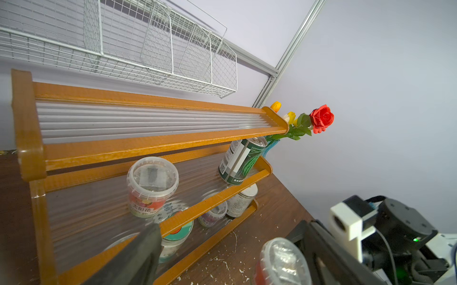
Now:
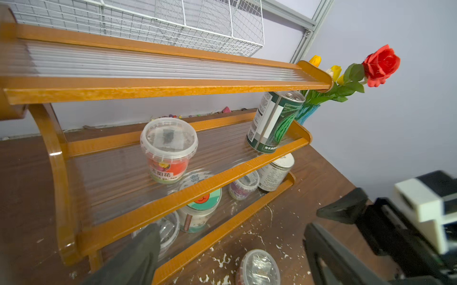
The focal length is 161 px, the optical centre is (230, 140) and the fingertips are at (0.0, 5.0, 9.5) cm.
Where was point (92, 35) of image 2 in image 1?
[97, 91]
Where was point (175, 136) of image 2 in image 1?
[159, 174]
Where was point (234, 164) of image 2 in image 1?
[207, 196]
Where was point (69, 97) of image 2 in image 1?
[90, 160]
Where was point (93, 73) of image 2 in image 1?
[103, 133]
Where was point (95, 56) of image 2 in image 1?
[101, 113]
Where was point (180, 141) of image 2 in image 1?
[163, 180]
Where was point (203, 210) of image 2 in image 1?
[176, 240]
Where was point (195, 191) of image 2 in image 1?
[171, 224]
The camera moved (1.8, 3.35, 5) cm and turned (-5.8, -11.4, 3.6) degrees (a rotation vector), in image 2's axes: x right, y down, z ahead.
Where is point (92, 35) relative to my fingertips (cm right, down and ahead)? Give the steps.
Same point in image 1: (97, 91)
Lens distortion: small
Without the rotation = (97, 91) rotated by (5.8, 11.4, -3.6) degrees = (138, 87)
Parallax in y = 87 - 35 = 52 px
Pixels from centre = 87 - 140 = -53 px
Depth = (focal length * move down - pixels from centre * move ahead) / parallax = (161 * 3.35 - (-53) * 5) / 52 = (539.35 - (-265)) / 52 = 804.35 / 52 = 15.5 cm
Right of the camera: about -13.3 cm
Down from the camera: about -9.5 cm
Offset = (right, down, depth) - fingertips = (-13.3, -9.5, 15.5) - (0.0, 5.0, 9.5) = (-13.3, -14.5, 6.0) cm
Is that point where the fingertips would close? no
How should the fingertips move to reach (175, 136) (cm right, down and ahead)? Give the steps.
Same point in image 1: (159, 174)
Lens distortion: small, but non-square pixels can throw off triangulation
Depth: about 21.4 cm
Right of the camera = (x - centre x) * depth / focal length = (175 - 230) * 21.4 / 161 = -7.3 cm
Down from the camera = (y - centre y) * depth / focal length = (136 - 140) * 21.4 / 161 = -0.5 cm
Offset = (right, down, depth) - fingertips = (-7.3, -0.5, 21.4) - (0.0, 5.0, 9.5) = (-7.3, -5.5, 11.9) cm
Is that point where the fingertips would close? no
